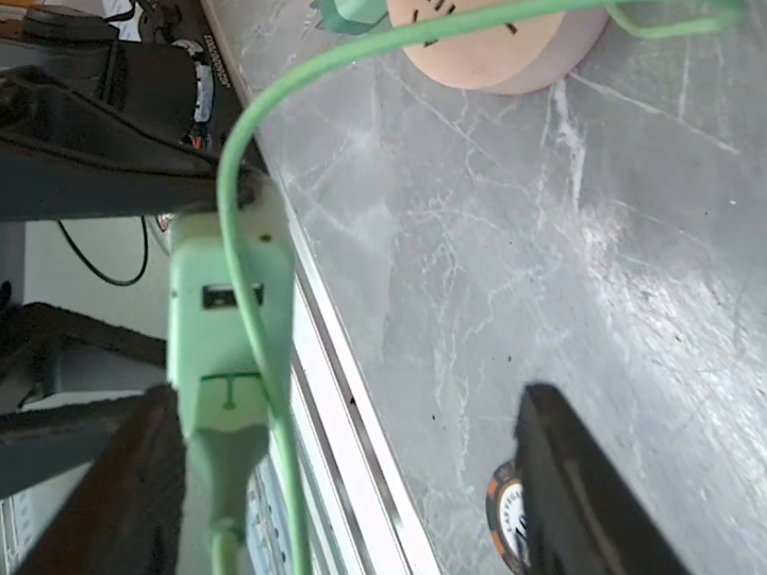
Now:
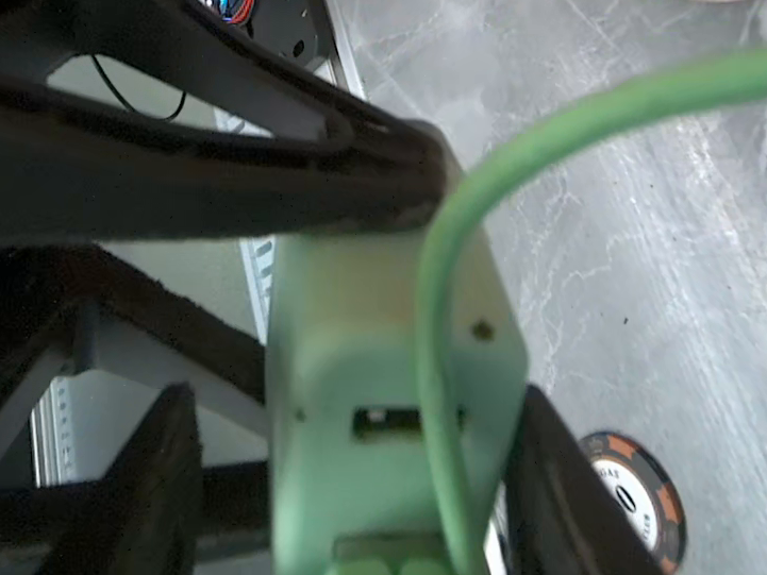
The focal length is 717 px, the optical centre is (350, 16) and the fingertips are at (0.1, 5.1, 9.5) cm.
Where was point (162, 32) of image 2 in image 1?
[102, 132]
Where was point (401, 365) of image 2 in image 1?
[222, 261]
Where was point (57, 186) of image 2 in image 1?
[48, 185]
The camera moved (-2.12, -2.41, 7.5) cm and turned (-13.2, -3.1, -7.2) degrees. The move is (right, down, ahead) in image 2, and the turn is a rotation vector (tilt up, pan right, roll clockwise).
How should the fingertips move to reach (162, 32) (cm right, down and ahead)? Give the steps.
In image 1: (102, 132)
Lens distortion: small, but non-square pixels can throw off triangulation
Depth by eye: about 11.0 cm
Right of the camera = (x - centre x) * depth / focal length = (162 - 350) * 11.0 / 717 = -2.9 cm
Down from the camera = (y - centre y) * depth / focal length = (32 - 16) * 11.0 / 717 = 0.2 cm
From the fingertips = (right, down, depth) - fingertips = (-2.9, 0.2, 11.0) - (0.1, 5.1, 9.5) = (-3.0, -4.9, 1.5) cm
Between the fingers? no
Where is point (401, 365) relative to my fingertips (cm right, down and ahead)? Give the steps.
In image 1: (222, 261)
Lens distortion: small
Without the rotation = (222, 261) rotated by (13.2, 3.1, 7.2) degrees = (249, 72)
Disparity in y = 72 - 365 = -293 px
Pixels from centre = 72 - 16 = 56 px
Depth = (focal length * move down - pixels from centre * move ahead) / disparity = (717 * (-2.41) - 56 * 7.5) / (-293) = (-1727.97 - 420) / (-293) = -2147.97 / (-293) = 7.3 cm
Right of the camera: about 0.5 cm
Down from the camera: about 3.3 cm
From the fingertips = (right, down, depth) - fingertips = (0.5, 3.3, 7.3) - (0.1, 5.1, 9.5) = (0.4, -1.8, -2.2) cm
Between the fingers? no
